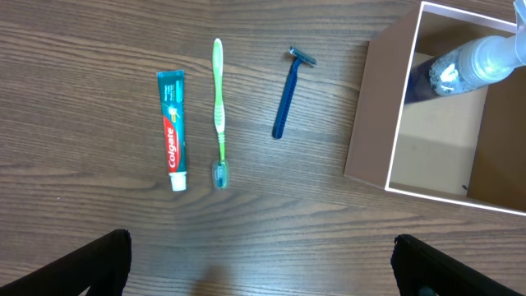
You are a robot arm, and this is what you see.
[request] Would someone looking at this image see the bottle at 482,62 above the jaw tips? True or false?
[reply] True
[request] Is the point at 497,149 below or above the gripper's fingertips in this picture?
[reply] Above
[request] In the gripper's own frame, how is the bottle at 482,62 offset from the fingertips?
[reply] 19 cm right, 4 cm up, 17 cm forward
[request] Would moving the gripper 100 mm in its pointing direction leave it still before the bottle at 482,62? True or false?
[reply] True
